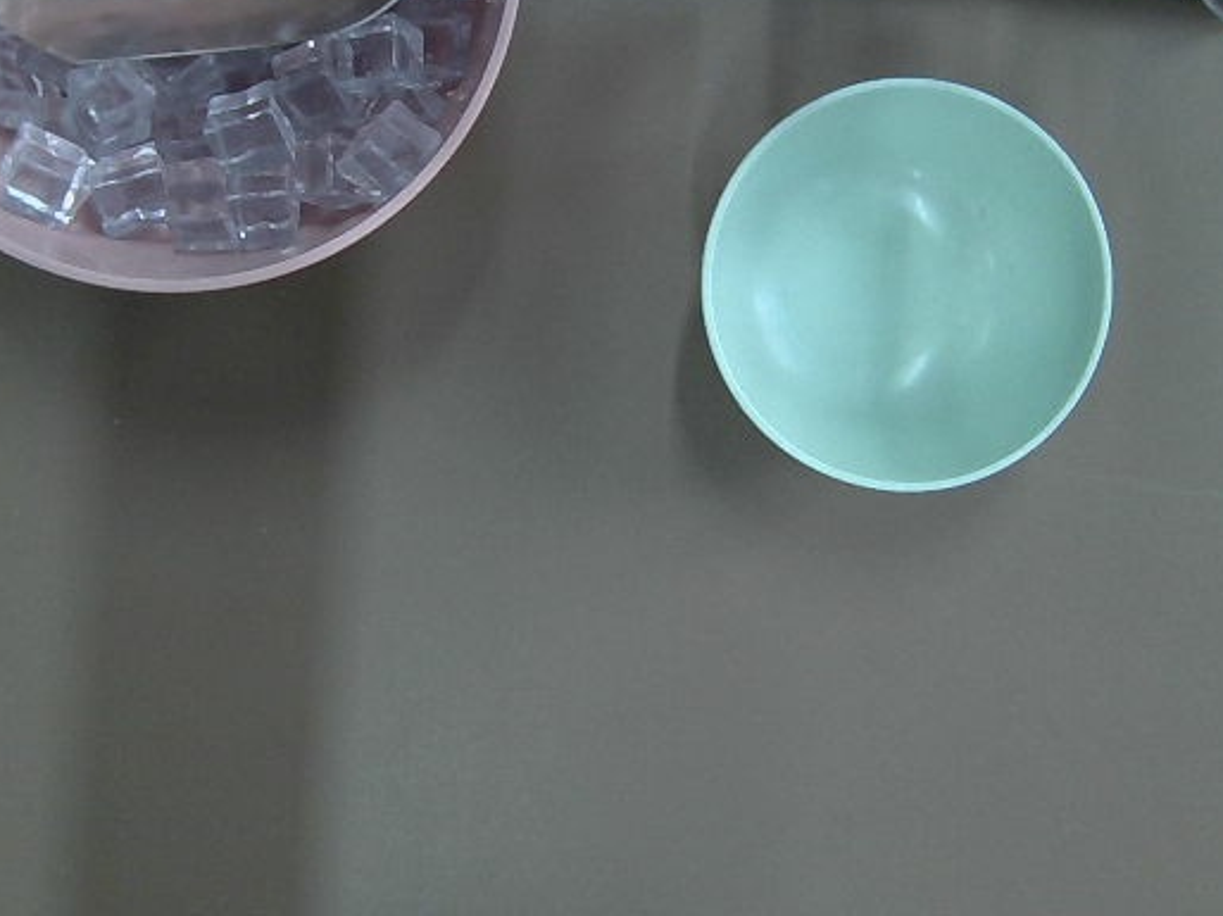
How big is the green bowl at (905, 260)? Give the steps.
Real size ≈ 13.7 cm
Opposite edges: (906, 79), (906, 491)
Apparent size = 491 - 79 = 412 px
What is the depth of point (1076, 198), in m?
0.365
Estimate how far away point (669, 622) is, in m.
0.412
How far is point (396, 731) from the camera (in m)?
0.408
